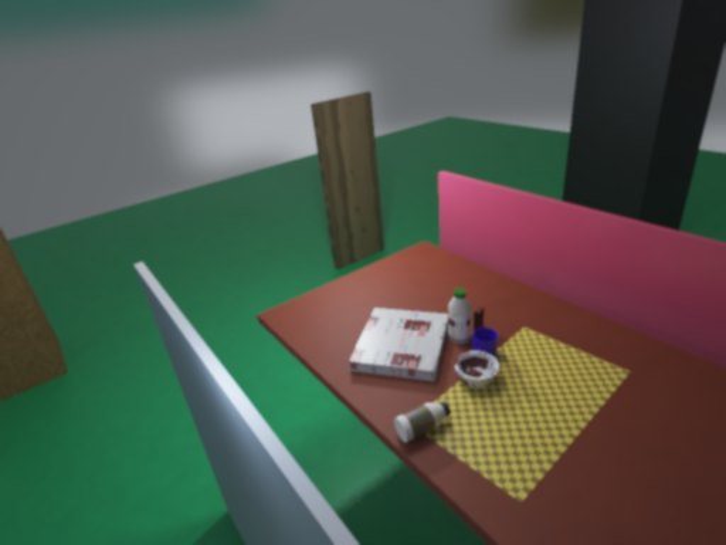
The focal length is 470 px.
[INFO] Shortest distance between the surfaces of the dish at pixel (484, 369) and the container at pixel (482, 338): 19mm
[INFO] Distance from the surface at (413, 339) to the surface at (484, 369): 186mm
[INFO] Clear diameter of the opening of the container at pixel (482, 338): 56mm
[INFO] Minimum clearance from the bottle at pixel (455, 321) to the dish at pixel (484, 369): 81mm
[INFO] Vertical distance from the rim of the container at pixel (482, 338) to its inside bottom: 52mm
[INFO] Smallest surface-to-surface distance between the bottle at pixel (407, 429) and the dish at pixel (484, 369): 85mm
